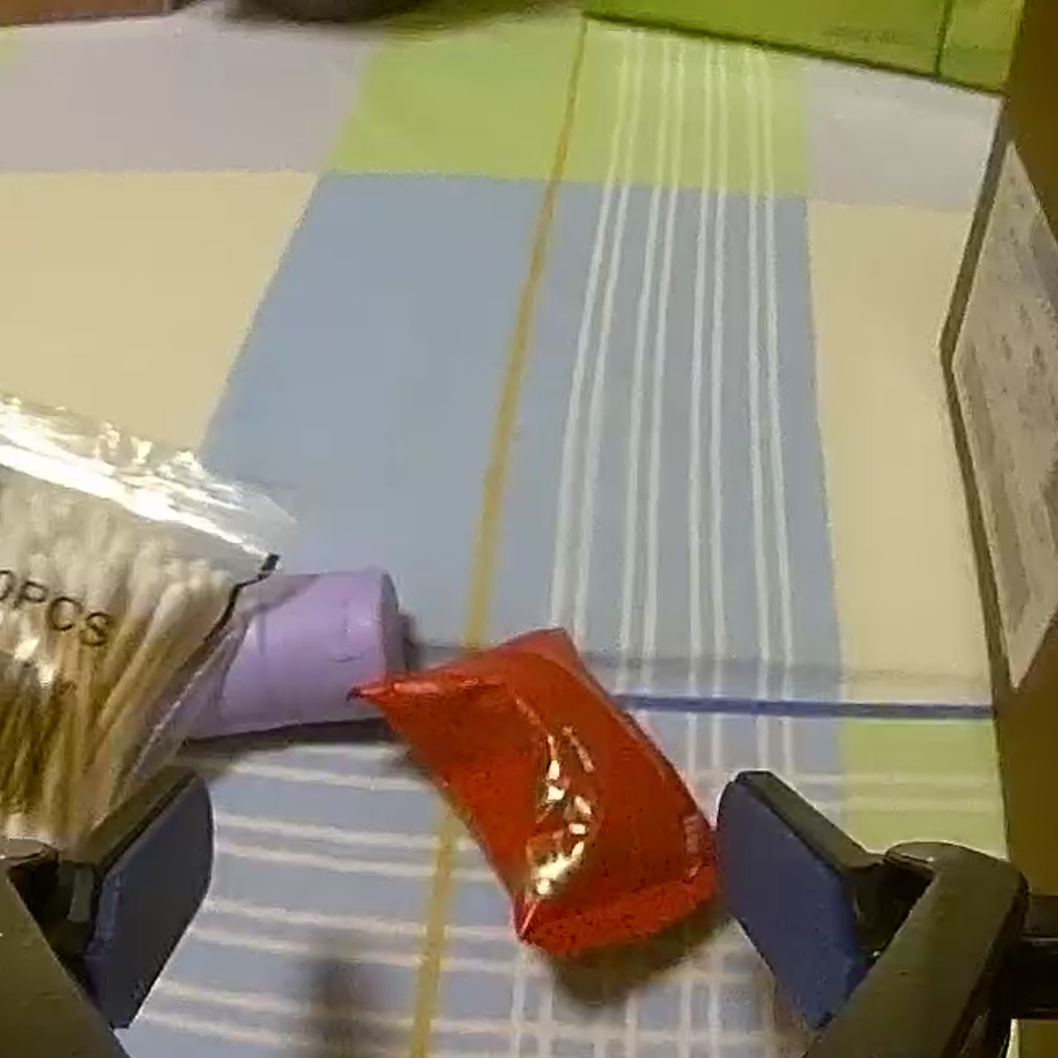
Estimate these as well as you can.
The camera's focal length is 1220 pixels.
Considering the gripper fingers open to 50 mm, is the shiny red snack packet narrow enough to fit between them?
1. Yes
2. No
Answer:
1.
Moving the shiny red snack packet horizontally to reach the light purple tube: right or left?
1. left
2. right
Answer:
1.
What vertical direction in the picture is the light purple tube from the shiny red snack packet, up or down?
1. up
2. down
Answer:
1.
